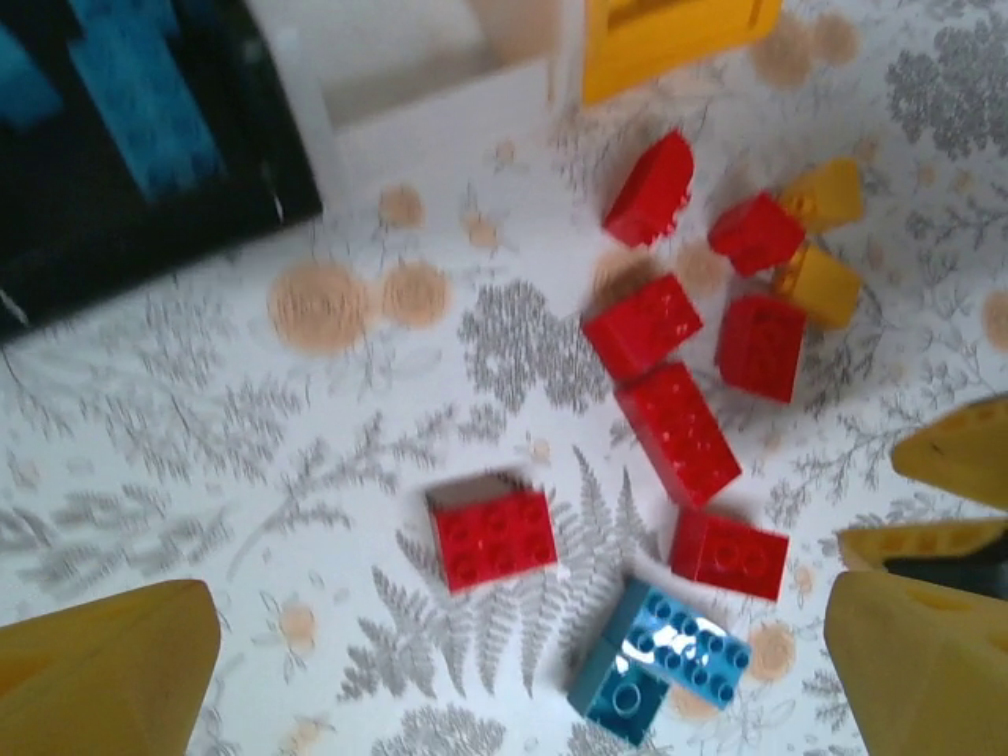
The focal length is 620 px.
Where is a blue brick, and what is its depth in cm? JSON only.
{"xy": [615, 693], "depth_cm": 26.3}
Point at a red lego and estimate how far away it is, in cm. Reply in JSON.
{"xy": [655, 189], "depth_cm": 27.5}
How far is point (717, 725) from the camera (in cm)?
29.9
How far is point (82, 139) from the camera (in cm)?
23.4
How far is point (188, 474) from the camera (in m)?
0.24
